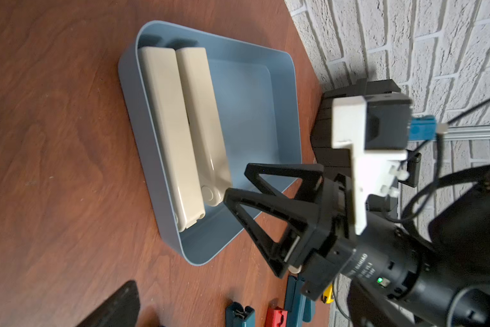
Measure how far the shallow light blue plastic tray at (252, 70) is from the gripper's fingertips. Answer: 29.1 centimeters.
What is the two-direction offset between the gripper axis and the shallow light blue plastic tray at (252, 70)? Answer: Right: 0.8 centimeters; up: 5.8 centimeters.
